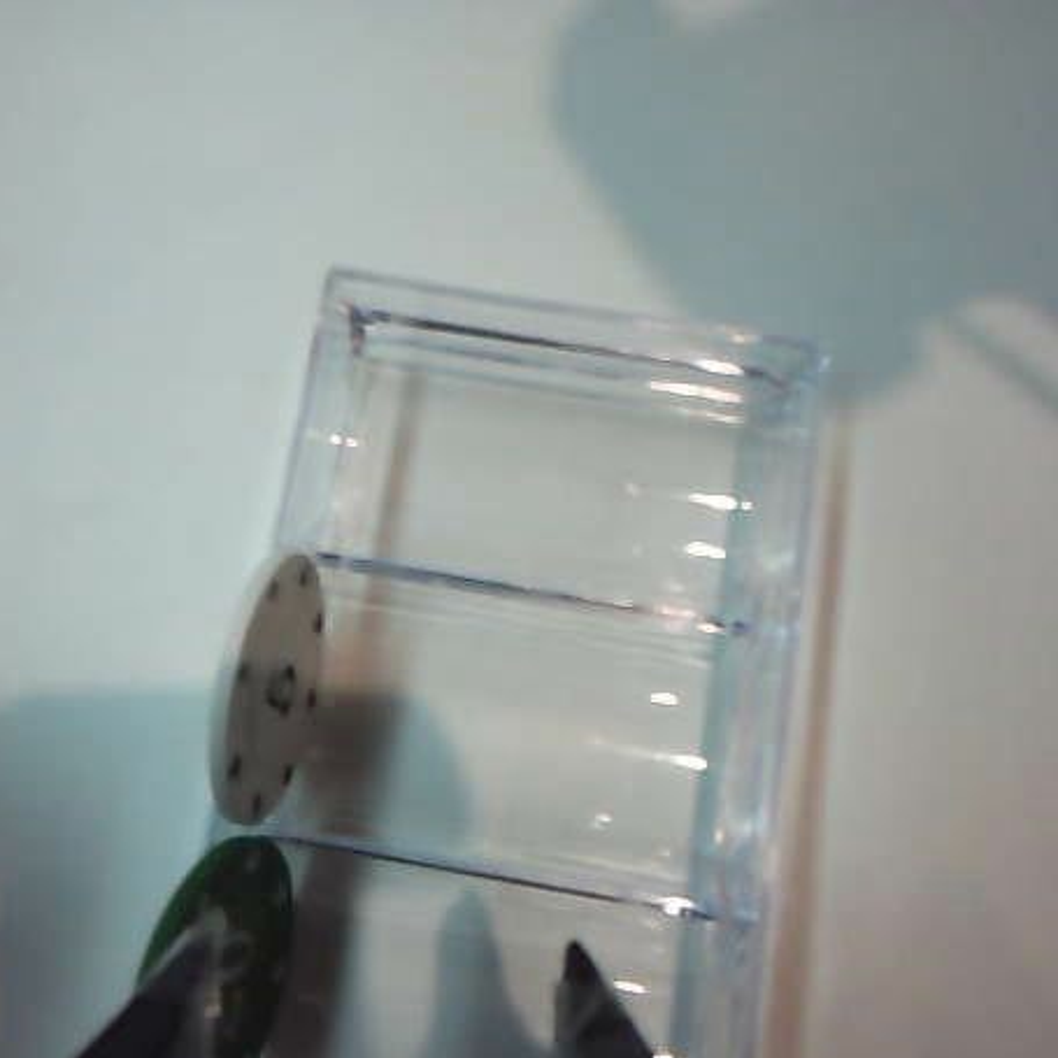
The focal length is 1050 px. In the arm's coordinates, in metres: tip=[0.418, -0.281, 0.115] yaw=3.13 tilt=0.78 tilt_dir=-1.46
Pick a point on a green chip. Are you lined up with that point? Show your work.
Green chip: pixel (240, 882)
Spot straight below the gripper: (470, 929)
Error right in the image ≈ -0.028 m
Error up in the image ≈ 0.007 m
Image right, in the arm's axes = (cos(yaw), sin(yaw)) = (cos(3.13), sin(3.13)) = (-1.000, 0.012)
Image up, in the arm's axes = (-sin(yaw), cos(yaw)) = (-0.012, -1.000)
Move = error right × image right + error up × image up = -0.028 × (-1.000, 0.012) + 0.007 × (-0.012, -1.000) = (0.028, -0.007) m
Target = tip + move = (0.418, -0.281) + (0.028, -0.007) = (0.446, -0.288) m
Length of the move = √(0.028² + (-0.007)²) = 0.029 m
Lined up (within 0.02 m)? 0.029 ≥ 0.02, so no
